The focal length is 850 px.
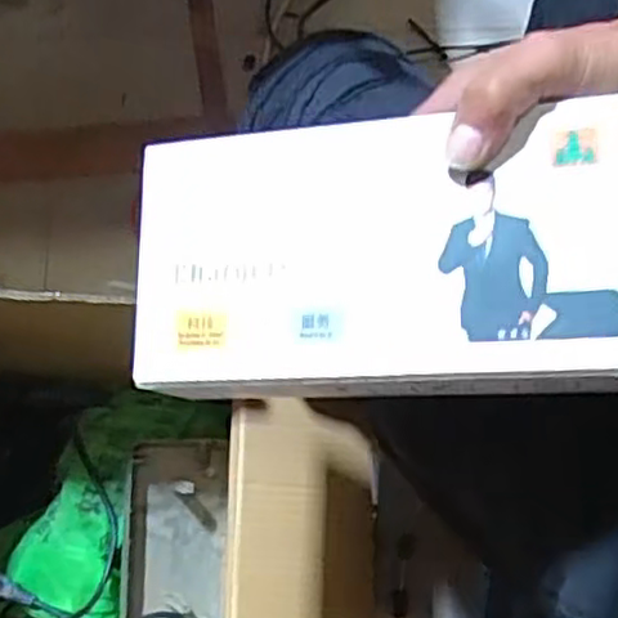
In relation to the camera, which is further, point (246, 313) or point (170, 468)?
point (170, 468)

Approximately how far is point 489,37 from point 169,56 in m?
0.395

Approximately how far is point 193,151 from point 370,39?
16.1 cm

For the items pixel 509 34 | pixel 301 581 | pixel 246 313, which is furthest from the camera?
pixel 509 34

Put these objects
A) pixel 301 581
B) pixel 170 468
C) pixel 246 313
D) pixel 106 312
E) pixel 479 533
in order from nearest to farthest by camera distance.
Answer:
pixel 246 313
pixel 479 533
pixel 106 312
pixel 301 581
pixel 170 468

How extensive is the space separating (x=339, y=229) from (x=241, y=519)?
309 mm

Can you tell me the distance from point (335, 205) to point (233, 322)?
70mm

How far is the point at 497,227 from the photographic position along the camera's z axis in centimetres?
36.4

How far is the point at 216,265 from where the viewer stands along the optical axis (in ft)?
1.304

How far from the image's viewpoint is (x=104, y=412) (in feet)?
2.612

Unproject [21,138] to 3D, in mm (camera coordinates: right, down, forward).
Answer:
(-302, -180, 880)

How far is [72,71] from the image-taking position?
0.989 m

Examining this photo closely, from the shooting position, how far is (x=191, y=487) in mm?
711

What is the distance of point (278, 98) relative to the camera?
50.2 centimetres

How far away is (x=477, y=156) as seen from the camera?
360mm

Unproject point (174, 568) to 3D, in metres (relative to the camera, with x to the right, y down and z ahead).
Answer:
(-0.115, 0.220, 0.727)

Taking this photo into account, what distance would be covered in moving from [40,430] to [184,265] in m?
0.452

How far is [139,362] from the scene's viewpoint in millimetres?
390

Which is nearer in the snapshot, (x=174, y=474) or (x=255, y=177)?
(x=255, y=177)

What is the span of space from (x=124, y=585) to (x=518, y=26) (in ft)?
2.566

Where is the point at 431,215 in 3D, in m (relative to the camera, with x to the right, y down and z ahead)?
(0.054, -0.041, 0.373)

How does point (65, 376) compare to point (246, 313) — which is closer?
point (246, 313)

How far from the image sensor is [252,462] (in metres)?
0.625
